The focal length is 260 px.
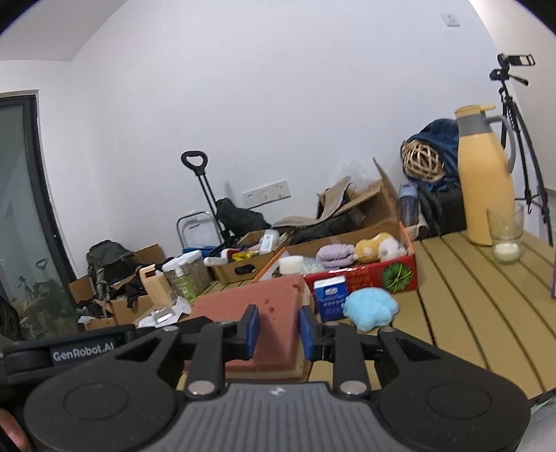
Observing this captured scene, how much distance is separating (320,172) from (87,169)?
5.946 ft

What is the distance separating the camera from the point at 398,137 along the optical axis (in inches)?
39.35

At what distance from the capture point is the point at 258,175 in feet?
4.16

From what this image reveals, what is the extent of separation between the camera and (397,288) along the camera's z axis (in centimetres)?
42.2

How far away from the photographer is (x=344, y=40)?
35.19 inches

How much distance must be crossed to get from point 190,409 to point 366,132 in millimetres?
1220

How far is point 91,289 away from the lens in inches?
58.44

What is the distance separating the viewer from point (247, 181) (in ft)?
4.25

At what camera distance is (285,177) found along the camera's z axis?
1230 millimetres

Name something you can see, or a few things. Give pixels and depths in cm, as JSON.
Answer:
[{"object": "yellow jug", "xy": [487, 181], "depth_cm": 38.6}]

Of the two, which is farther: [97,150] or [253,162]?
[97,150]

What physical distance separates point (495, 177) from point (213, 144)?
1269 millimetres

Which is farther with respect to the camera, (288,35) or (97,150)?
(97,150)

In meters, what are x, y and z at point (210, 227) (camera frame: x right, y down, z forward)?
(-0.391, -0.139, 1.441)

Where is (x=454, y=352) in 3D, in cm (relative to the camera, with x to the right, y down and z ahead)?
(21.8, 12.4, 24.9)

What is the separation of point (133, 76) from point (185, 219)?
1.09 metres

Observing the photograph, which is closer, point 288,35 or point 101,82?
point 288,35

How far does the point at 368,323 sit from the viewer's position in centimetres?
35.4
